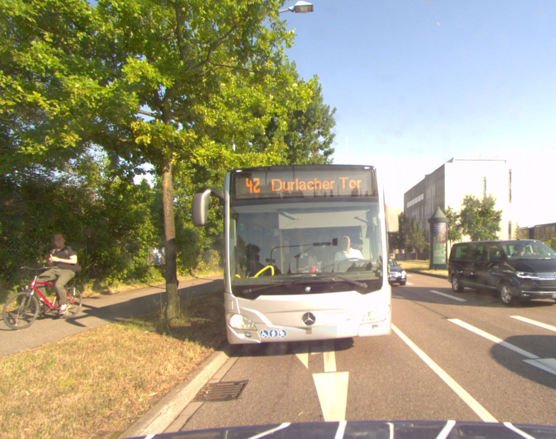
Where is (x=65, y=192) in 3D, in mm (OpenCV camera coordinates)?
(-6645, -758, 12322)

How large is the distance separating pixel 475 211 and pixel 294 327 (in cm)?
4660

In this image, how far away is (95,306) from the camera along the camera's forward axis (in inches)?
419

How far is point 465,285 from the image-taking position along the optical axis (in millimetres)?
10145

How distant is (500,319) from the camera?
669cm

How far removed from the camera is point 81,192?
1177 cm

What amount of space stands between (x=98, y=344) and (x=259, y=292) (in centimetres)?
348

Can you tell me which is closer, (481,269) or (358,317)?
(358,317)

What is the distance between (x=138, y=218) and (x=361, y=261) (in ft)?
33.8

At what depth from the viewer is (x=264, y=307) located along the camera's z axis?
446 centimetres

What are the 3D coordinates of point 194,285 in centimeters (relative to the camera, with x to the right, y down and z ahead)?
(-405, 340, 1731)

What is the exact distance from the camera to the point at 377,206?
179 inches

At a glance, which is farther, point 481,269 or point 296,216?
point 481,269

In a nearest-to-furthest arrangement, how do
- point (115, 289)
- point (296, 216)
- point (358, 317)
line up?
1. point (358, 317)
2. point (296, 216)
3. point (115, 289)

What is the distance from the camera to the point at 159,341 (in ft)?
19.9

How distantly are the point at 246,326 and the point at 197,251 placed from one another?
19.1m

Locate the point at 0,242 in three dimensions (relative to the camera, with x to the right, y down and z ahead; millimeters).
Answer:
(-7031, 708, 10089)

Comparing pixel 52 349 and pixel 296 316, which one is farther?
pixel 52 349

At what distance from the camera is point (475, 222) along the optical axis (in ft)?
133

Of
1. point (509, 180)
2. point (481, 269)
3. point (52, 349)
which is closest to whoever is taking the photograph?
point (52, 349)

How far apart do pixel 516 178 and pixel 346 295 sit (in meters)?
87.2

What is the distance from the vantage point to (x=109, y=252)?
43.7 ft

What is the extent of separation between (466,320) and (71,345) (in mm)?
8101
